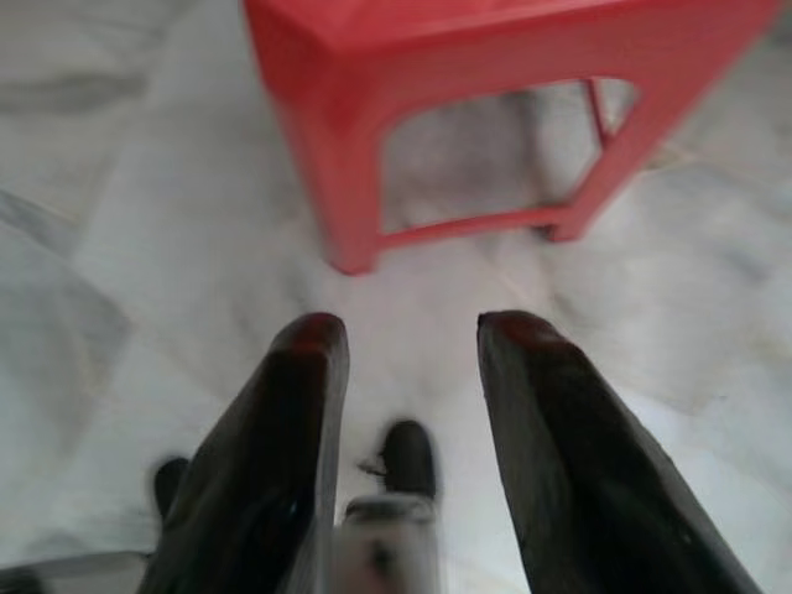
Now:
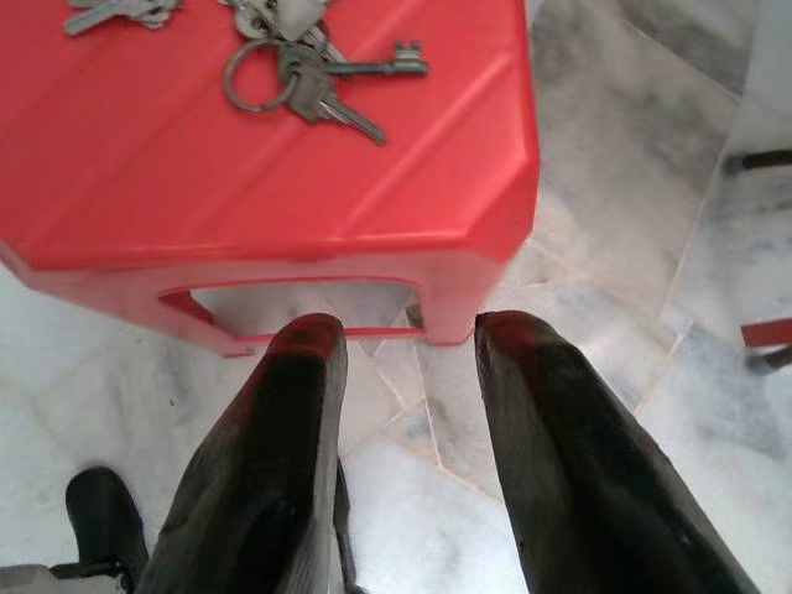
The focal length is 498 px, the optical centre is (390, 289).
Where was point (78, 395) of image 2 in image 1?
[210, 331]
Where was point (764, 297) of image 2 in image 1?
out of view
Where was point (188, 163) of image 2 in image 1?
out of view
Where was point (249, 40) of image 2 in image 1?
out of view
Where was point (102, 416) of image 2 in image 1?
[235, 348]
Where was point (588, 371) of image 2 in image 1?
on the gripper
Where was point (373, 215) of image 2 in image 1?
out of view
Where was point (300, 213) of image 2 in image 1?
out of view
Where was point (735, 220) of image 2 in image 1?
out of view
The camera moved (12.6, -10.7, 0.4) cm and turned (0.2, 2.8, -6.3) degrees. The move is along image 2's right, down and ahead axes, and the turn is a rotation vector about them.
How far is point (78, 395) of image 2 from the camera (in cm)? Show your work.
Same point in image 1: (210, 331)
Lens distortion: small
With the camera's turn undone = (210, 331) rotated by (-0.2, -2.8, 6.3) degrees = (178, 312)
Disparity in x = 178 - 78 = 100 px
Pixels from centre = 178 - 390 = -212 px
Depth = (focal length · move right - pixels from centre · move ahead) / disparity = (498 · 12.6 - (-212) · 0.4) / 100 = (6274.8 - (-84.8)) / 100 = 6359.6 / 100 = 63.6 cm
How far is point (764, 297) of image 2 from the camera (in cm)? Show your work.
Same point in image 1: out of view, so can't triangulate
Depth ≈ 65.2 cm
